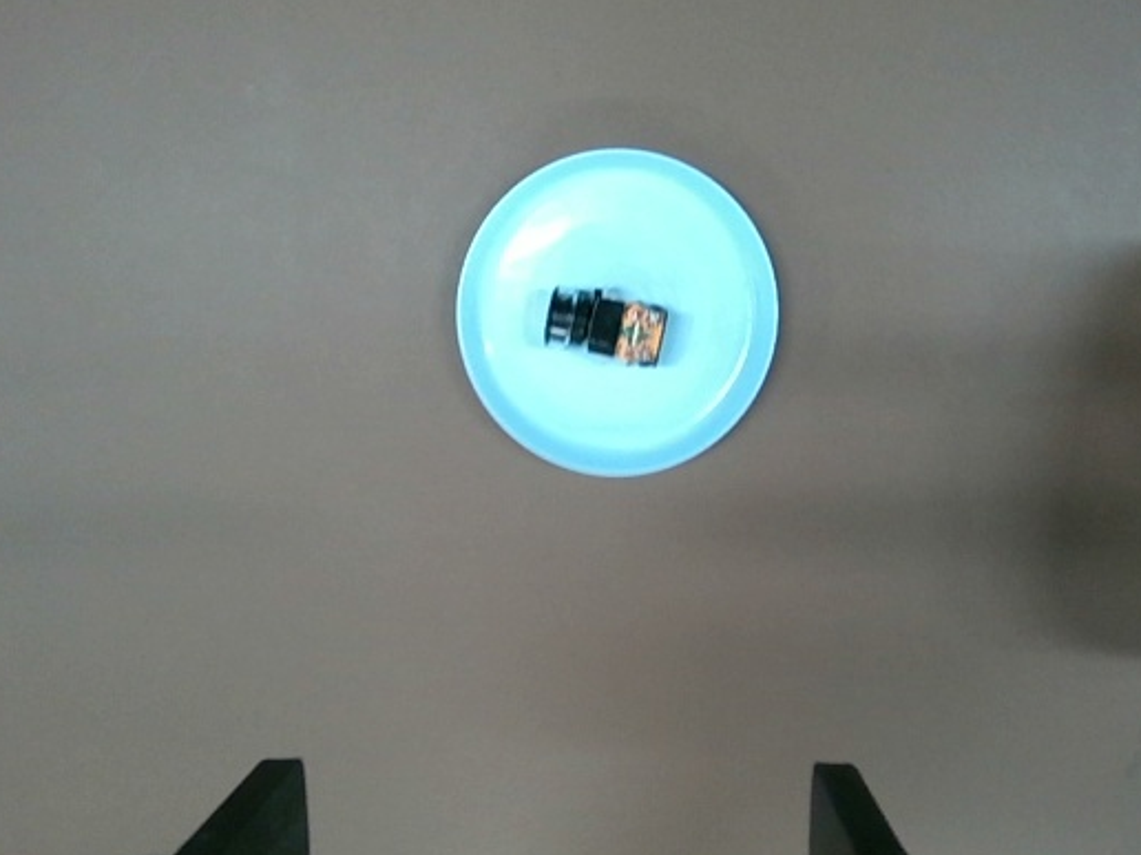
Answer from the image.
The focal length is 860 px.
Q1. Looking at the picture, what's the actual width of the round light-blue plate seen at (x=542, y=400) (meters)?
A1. 0.186

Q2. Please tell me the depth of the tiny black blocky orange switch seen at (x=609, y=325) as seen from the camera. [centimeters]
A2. 48.4

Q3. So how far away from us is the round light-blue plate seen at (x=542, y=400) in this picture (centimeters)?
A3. 52.0

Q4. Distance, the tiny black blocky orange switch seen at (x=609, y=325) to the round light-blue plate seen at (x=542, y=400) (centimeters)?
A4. 6.7

